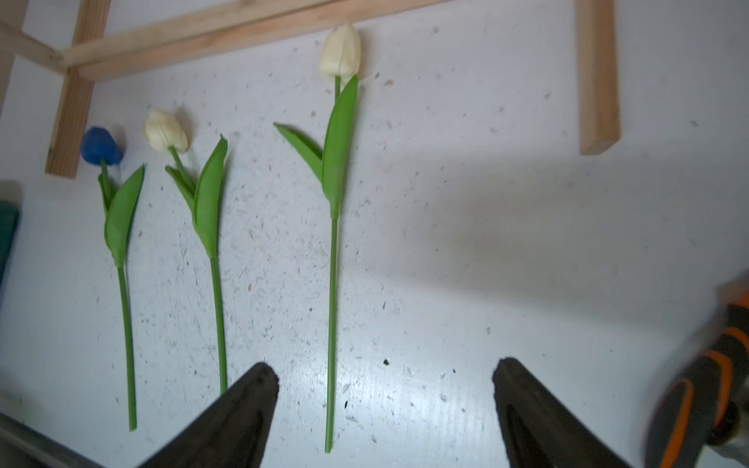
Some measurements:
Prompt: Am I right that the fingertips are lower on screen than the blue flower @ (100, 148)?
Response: yes

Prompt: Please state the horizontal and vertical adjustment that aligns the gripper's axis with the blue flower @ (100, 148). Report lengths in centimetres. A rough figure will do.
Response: left by 34 cm, up by 3 cm

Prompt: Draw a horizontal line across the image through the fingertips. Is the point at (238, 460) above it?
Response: no

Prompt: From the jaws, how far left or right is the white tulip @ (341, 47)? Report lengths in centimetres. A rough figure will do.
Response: left by 4 cm

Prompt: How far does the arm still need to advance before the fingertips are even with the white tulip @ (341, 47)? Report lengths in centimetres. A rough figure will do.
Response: 20 cm

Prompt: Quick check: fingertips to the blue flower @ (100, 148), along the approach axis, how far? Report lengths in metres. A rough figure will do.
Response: 0.25 m

